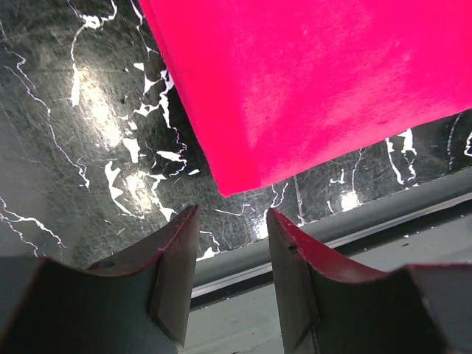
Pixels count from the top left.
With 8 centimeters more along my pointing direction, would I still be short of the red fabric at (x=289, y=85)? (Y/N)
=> N
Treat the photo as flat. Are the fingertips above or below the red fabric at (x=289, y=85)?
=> Below
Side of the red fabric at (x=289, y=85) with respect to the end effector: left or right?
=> Right
